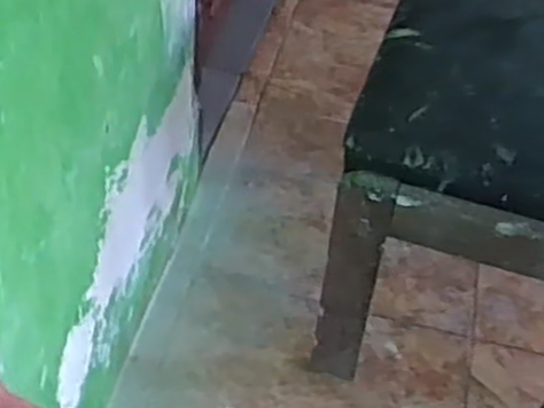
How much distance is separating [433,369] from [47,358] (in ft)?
1.85

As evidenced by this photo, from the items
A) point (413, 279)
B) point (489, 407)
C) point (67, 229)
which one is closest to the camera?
point (67, 229)

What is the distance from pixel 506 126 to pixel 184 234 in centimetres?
53.2

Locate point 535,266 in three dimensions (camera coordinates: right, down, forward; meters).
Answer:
(0.265, 0.063, 0.840)

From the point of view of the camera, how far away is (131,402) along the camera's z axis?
1044 mm

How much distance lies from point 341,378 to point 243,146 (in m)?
0.50

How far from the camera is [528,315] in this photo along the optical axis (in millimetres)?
1198

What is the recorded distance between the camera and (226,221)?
4.209 feet

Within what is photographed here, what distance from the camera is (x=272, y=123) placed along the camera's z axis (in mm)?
1482

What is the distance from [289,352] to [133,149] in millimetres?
384

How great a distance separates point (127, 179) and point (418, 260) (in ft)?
1.66

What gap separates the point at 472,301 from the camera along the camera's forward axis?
4.008ft

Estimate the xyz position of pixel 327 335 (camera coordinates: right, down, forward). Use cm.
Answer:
(6.8, 16.2, 101.6)

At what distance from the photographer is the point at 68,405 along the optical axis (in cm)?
87.1

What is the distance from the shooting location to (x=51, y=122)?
671 millimetres

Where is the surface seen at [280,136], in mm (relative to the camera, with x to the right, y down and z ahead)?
(15, -115, 1456)

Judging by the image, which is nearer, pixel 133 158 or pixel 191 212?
pixel 133 158

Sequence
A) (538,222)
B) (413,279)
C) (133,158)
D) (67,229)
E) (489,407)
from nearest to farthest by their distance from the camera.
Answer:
1. (67,229)
2. (538,222)
3. (133,158)
4. (489,407)
5. (413,279)

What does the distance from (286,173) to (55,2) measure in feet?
2.50

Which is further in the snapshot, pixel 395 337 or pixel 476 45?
pixel 395 337

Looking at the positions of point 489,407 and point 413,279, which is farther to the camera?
point 413,279

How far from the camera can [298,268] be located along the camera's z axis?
1232 mm

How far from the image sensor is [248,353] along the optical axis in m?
1.13
